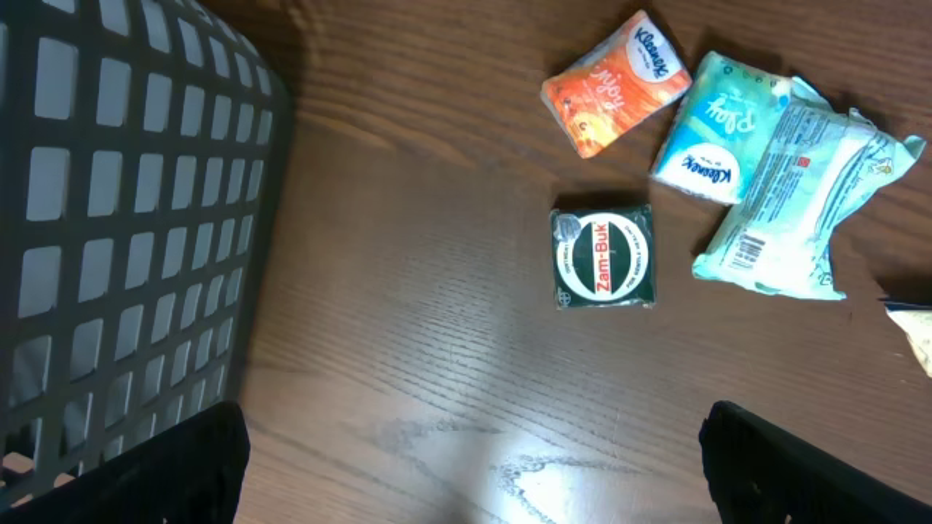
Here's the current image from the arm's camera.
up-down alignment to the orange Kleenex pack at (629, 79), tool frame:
up: 0.05 m
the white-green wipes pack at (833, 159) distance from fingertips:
0.27 m
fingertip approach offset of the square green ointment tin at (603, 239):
0.20 m
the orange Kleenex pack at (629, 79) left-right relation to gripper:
right
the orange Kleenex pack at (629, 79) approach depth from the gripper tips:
0.22 m
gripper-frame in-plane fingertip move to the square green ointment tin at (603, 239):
right: 0.08 m / down: 0.04 m
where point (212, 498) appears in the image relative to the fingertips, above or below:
below
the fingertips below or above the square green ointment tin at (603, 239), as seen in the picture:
below
